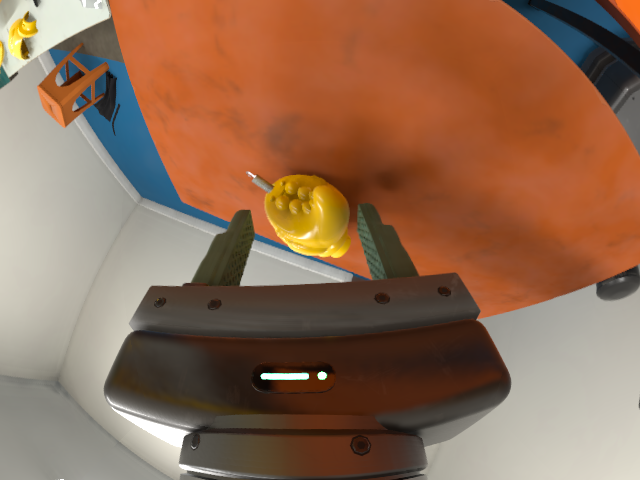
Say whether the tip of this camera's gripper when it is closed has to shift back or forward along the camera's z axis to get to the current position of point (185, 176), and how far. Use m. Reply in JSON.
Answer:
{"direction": "forward", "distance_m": 0.077}

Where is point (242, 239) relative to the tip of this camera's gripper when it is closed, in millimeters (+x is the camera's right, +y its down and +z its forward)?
(-33, 13, -27)

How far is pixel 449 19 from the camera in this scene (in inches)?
2.42

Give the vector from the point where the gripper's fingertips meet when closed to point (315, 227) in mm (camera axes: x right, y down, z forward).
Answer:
(7, 6, -18)

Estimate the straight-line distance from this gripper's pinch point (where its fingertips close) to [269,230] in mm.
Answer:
132

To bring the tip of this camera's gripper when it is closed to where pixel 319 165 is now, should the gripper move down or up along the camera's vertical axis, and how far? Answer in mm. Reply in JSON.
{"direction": "up", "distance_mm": 37}

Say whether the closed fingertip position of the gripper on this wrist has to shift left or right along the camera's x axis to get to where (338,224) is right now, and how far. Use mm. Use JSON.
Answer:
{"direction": "right", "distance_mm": 20}

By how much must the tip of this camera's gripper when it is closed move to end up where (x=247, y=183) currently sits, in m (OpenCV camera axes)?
(-0.055, -0.037, 0.052)

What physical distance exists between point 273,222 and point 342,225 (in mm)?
45

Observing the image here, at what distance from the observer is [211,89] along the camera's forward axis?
0.130 m

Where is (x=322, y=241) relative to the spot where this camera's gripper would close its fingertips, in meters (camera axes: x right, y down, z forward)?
(0.011, 0.014, -0.008)

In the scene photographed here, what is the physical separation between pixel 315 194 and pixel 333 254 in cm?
8.9

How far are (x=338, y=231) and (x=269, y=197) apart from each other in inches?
2.03

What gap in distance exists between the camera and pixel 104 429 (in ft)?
4.373

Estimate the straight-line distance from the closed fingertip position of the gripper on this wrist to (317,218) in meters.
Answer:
0.027

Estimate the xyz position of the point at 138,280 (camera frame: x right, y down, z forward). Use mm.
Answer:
(-1834, 409, 2080)

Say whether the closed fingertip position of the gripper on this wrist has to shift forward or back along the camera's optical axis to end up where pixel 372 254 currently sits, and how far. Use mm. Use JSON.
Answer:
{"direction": "back", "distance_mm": 42}

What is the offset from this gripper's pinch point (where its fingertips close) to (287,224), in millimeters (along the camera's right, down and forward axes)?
(-11, 4, -5)

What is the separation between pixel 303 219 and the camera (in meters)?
0.151

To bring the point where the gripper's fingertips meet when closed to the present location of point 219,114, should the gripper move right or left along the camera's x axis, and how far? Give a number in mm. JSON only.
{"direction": "left", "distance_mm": 59}
